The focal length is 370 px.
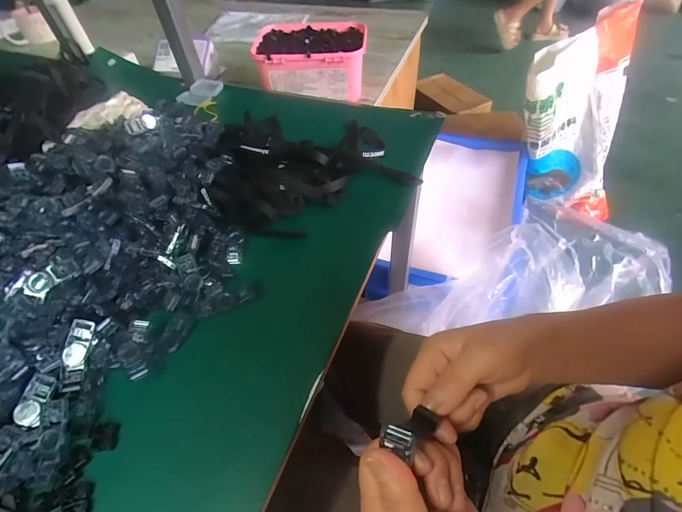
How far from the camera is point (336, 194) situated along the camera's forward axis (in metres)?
0.455

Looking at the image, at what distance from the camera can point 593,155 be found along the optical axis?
1189mm

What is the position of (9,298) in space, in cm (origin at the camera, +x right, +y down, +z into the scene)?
(-28.8, 3.7, 31.8)

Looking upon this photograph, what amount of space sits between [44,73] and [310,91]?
0.480 m

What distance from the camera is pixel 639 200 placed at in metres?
1.436

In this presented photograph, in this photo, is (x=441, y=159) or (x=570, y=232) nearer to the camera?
(x=570, y=232)

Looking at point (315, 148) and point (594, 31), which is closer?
point (315, 148)

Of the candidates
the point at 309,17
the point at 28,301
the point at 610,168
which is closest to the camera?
the point at 28,301

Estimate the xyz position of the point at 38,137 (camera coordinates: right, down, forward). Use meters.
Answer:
(-0.480, -0.188, 0.581)

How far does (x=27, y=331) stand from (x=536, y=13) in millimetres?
2359

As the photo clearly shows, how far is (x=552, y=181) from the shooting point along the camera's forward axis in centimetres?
127.7

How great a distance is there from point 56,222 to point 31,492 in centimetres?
23.4

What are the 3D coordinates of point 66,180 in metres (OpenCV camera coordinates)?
(-0.307, -0.085, 0.409)

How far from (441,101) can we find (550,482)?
5.095ft

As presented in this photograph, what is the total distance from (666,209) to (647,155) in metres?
0.225

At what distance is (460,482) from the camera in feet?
0.705

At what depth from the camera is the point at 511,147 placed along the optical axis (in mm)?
1274

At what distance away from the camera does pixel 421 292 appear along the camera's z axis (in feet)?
2.883

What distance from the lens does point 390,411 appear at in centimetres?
46.8

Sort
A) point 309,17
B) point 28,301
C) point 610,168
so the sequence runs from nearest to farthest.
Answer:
point 28,301
point 309,17
point 610,168

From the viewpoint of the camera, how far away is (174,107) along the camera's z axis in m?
0.630

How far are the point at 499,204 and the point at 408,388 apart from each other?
41.86 inches
